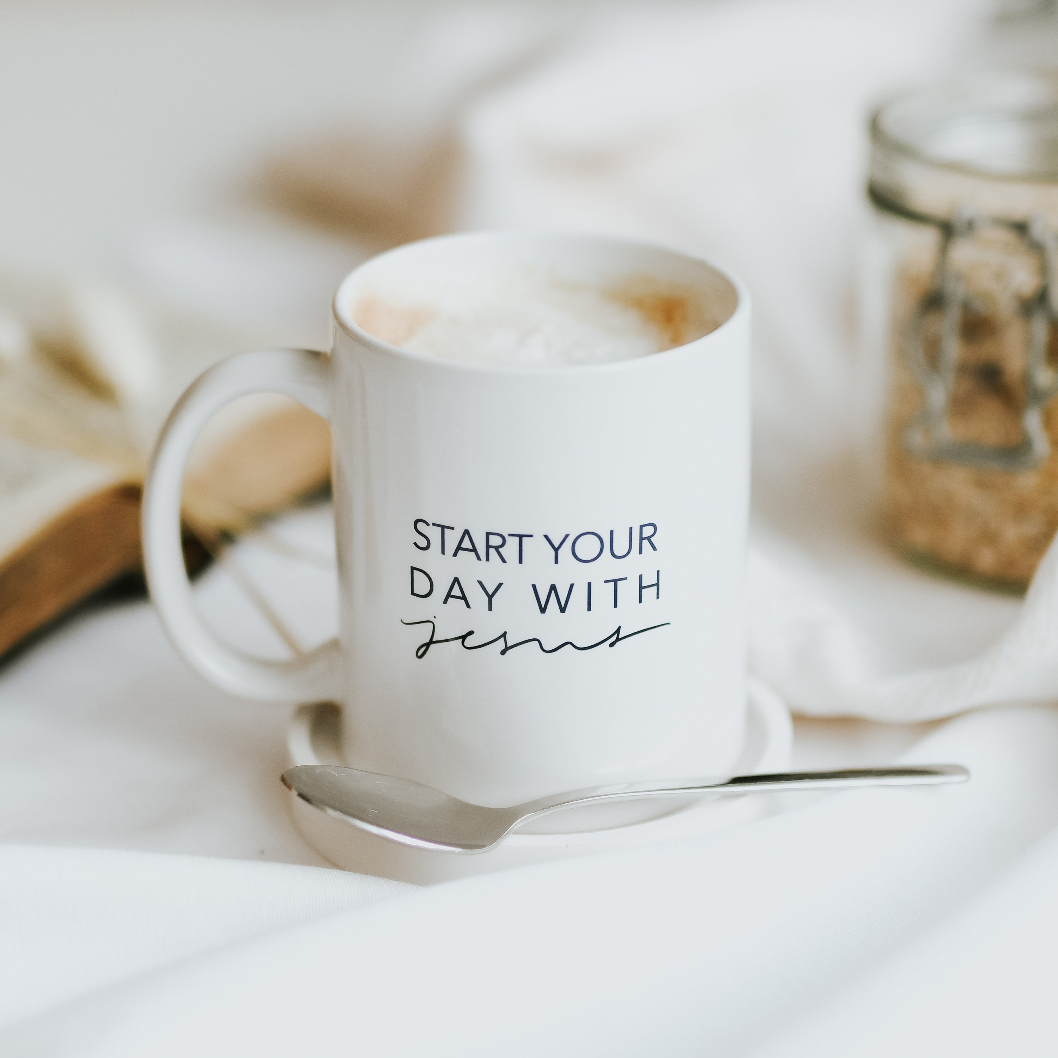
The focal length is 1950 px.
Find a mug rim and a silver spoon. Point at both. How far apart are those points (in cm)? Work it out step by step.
Mug rim: at (534, 369), depth ≈ 35.5 cm
Silver spoon: at (489, 827), depth ≈ 37.8 cm
Gap across the image ≈ 8.7 cm
Depth gap = 37.8 - 35.5 = 2.3 cm
Distance = √(gap across the image² + depth gap²) = √(8.7² + 2.3²) = 9.0 cm
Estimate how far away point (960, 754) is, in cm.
41.3
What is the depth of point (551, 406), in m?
0.36
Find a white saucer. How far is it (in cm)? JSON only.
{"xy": [528, 846], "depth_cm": 38.2}
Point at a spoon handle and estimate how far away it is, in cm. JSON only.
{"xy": [762, 783], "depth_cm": 38.7}
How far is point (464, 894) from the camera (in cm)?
35.7
